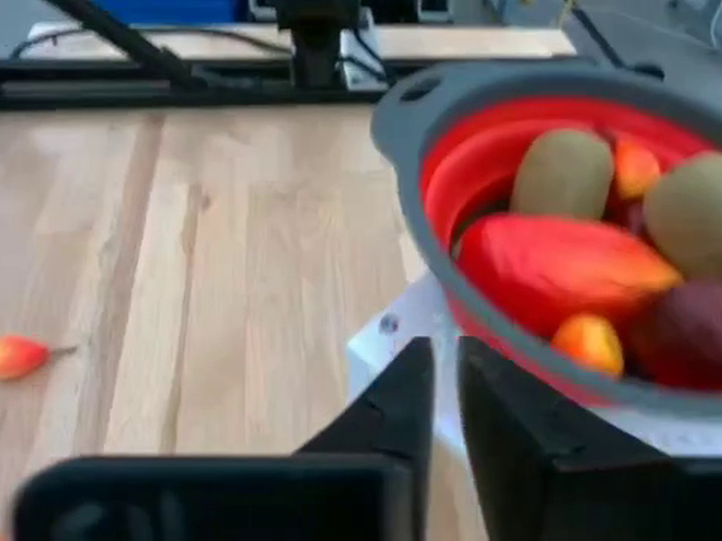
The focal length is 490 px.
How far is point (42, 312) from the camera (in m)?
0.387
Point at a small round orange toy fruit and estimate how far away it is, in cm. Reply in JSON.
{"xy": [585, 339], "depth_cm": 20.2}
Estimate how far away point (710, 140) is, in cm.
26.0
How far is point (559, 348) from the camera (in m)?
0.206
